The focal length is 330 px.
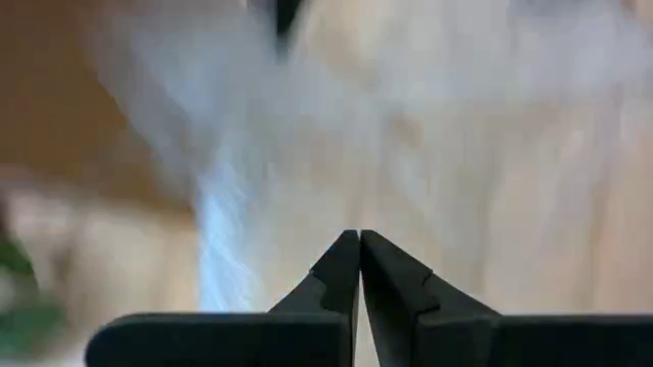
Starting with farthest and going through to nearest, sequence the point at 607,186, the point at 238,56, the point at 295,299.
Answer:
the point at 238,56, the point at 607,186, the point at 295,299

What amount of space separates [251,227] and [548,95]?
31.6 centimetres

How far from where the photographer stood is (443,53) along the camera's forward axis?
1.088ft

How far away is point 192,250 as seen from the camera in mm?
345

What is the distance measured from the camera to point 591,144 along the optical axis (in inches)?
11.69

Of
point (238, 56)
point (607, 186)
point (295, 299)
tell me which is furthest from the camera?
point (238, 56)

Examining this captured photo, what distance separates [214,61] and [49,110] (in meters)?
0.187

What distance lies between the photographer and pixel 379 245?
9.1 centimetres

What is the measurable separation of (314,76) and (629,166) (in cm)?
30.4

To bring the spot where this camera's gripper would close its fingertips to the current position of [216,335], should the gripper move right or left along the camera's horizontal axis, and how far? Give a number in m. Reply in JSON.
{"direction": "left", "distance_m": 0.022}

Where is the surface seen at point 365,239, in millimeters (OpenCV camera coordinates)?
(11, 15, 97)

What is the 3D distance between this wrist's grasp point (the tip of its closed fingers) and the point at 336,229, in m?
0.215

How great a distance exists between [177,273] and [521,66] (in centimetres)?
40.4

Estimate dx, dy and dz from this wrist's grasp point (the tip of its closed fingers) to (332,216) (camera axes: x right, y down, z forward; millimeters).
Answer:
(-7, 10, 217)

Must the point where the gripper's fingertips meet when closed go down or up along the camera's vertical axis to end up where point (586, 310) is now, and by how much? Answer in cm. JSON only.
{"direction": "down", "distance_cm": 8.6}

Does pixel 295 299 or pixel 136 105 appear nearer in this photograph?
pixel 295 299

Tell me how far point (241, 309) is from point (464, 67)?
32.7 cm

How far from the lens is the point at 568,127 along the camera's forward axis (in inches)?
11.90

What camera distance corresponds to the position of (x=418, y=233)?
310 mm

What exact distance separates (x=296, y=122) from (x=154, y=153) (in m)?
0.163

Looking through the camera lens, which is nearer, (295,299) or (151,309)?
(295,299)

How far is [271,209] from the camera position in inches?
13.29

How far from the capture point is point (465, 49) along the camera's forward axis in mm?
329

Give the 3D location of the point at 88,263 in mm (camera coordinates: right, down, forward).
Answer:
(-268, 85, 363)

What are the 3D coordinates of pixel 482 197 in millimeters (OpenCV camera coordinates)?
(142, 10, 306)

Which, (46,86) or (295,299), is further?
(46,86)

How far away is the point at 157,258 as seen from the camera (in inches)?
13.78
